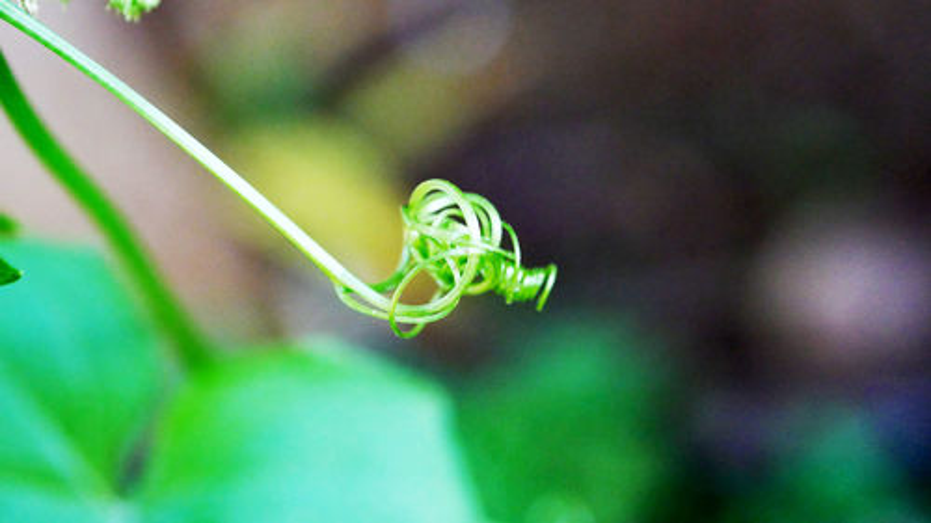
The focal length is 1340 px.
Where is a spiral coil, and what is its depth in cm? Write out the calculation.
Position in the image: (451, 259)
Opposite edges: (337, 293), (518, 242)
Span in pixels = √((518 − 337)² + (293 − 242)²) = 188 px
Real span ≈ 2.1 cm
Depth = focal length × real span / span in pixels = 1340 × 2.1 / 188 = 15.0 cm
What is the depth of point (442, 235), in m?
0.149
